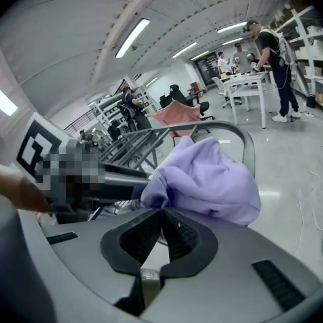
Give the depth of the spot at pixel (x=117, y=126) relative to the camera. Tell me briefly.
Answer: 2.58 m.
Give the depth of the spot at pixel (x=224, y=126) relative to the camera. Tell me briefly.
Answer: 0.21 m.
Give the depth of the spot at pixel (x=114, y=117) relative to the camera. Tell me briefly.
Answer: 2.60 m.
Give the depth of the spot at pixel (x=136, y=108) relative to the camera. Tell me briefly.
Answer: 1.95 m.
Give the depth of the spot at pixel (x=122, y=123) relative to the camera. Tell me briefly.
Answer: 2.69 m.
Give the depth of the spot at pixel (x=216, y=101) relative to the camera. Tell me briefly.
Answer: 2.85 m.
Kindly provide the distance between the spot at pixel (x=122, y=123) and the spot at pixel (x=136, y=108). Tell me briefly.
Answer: ~0.97 m
